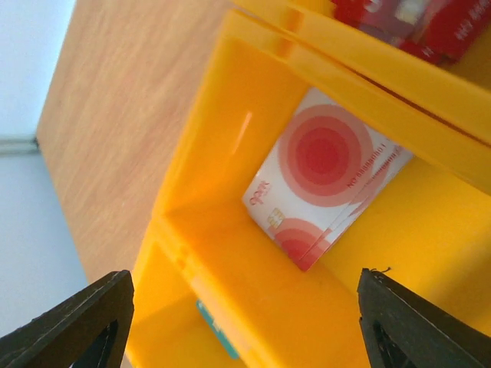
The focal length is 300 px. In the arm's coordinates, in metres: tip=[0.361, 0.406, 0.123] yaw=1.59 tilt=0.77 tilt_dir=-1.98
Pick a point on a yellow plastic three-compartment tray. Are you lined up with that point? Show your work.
Yellow plastic three-compartment tray: at (285, 316)
Spot straight below the gripper: (366, 220)
Error right in the picture ~ -0.016 m
Error up in the picture ~ -0.040 m
Picture right, in the arm's axes = (cos(yaw), sin(yaw)) = (cos(1.59), sin(1.59)) = (-0.019, 1.000)
Picture up, in the arm's axes = (-sin(yaw), cos(yaw)) = (-1.000, -0.019)
Move = error right * picture right + error up * picture up = -0.016 * (-0.019, 1.000) + (-0.040) * (-1.000, -0.019) = (0.040, -0.015) m
Goal = tip + move = (0.361, 0.406) + (0.040, -0.015) = (0.401, 0.391) m
Length of the move = sqrt(0.040**2 + (-0.015)**2) = 0.043 m
Lined up (within 0.02 m)? 0.043 >= 0.02, so no
